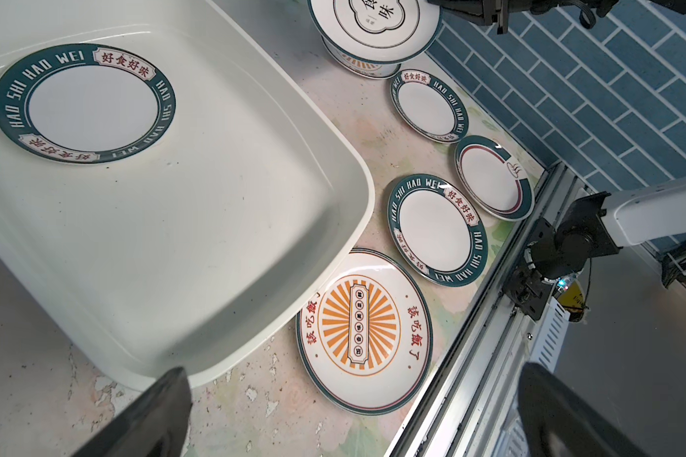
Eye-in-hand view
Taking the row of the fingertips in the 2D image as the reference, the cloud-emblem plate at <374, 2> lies above it.
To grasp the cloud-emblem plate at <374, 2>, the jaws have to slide right.
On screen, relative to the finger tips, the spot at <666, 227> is higher.
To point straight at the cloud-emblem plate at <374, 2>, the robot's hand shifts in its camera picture up.
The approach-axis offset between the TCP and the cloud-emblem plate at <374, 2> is 42.9 cm.
